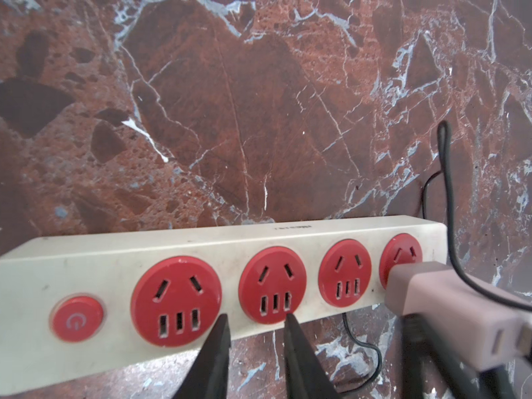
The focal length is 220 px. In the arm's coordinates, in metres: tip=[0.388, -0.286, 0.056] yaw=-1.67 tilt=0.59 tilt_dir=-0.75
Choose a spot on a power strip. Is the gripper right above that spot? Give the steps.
Power strip: pixel (93, 268)
Going straight down, the gripper lands at: (246, 312)
Offset right in the picture ~ -0.060 m
Offset up in the picture ~ 0.026 m
Picture right, in the arm's axes = (cos(yaw), sin(yaw)) = (cos(-1.67), sin(-1.67)) = (-0.099, -0.995)
Picture up, in the arm's axes = (-sin(yaw), cos(yaw)) = (0.995, -0.099)
Move = offset right * picture right + offset up * picture up = -0.060 * (-0.099, -0.995) + 0.026 * (0.995, -0.099) = (0.032, 0.057) m
New position = tip + move = (0.388, -0.286) + (0.032, 0.057) = (0.420, -0.229) m
Length of the move = sqrt(0.032**2 + 0.057**2) = 0.065 m
Lined up (within 0.02 m)? 0.065 >= 0.02, so no
